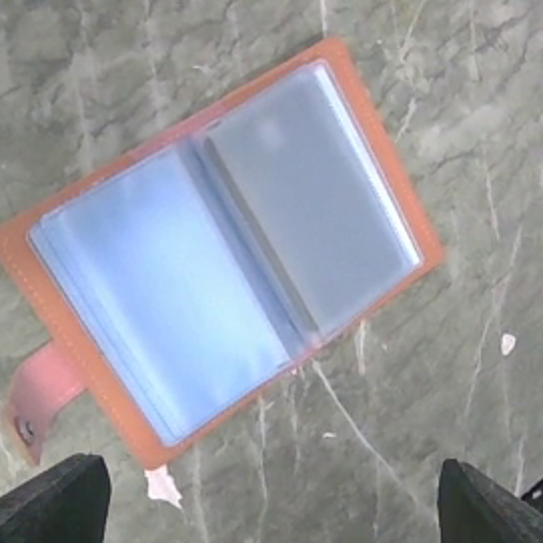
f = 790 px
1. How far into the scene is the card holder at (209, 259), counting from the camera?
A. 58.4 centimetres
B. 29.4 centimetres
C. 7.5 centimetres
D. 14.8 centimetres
B
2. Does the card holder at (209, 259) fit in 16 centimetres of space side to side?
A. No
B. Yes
B
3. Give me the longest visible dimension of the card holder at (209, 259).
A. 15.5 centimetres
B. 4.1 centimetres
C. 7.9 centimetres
A
